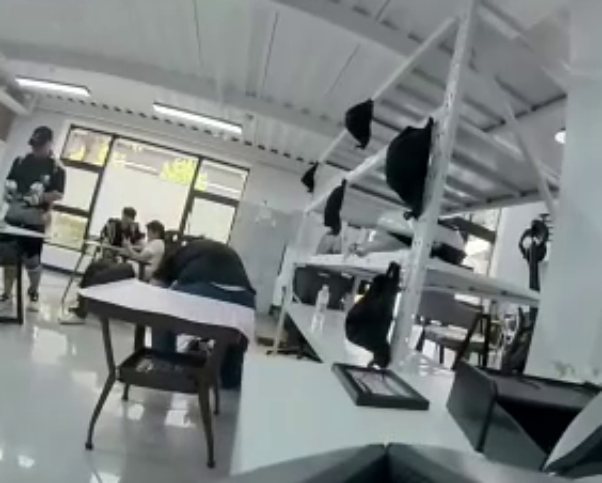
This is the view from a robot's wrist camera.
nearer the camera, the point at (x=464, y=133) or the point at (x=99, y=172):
The point at (x=464, y=133)
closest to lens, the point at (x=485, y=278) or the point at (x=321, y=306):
The point at (x=485, y=278)
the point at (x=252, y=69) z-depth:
3.6 meters
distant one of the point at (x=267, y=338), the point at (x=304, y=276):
The point at (x=267, y=338)
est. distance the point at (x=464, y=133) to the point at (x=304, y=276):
2.2 meters
